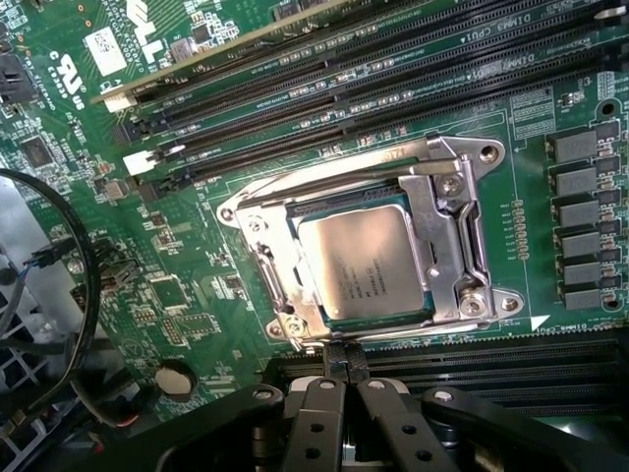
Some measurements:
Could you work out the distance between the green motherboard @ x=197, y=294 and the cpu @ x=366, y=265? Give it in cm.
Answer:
It's about 8.1 cm.
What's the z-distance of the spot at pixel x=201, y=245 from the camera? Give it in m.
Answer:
0.160 m.
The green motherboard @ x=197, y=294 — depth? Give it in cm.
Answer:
17.3 cm, roughly.
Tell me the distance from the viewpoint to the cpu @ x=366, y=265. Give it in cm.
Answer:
Around 13.7 cm.
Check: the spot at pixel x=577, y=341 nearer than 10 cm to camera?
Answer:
no
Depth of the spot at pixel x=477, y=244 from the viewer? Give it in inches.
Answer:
Its depth is about 5.1 in.
